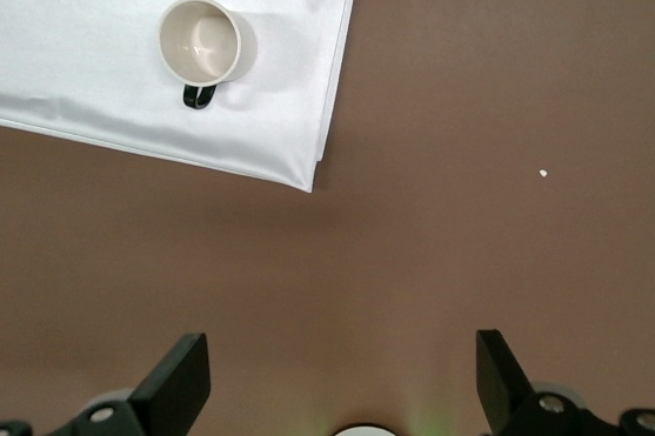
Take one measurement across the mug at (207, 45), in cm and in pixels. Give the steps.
Physical size ≈ 10.6 cm
Edges: (167, 65), (249, 25)
Size in pixels = √((249 − 167)² + (65 − 25)²) = 91 px
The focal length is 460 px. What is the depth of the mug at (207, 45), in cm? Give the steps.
Distance = focal length × physical size ÷ size in pixels = 460 × 10.6 ÷ 91 = 53.6 cm
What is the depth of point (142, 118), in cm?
59.6
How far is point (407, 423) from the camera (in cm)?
68.8
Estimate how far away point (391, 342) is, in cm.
66.1
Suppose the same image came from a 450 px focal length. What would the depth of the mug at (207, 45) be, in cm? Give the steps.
Distance = focal length × physical size ÷ size in pixels = 450 × 10.6 ÷ 91 = 52.4 cm
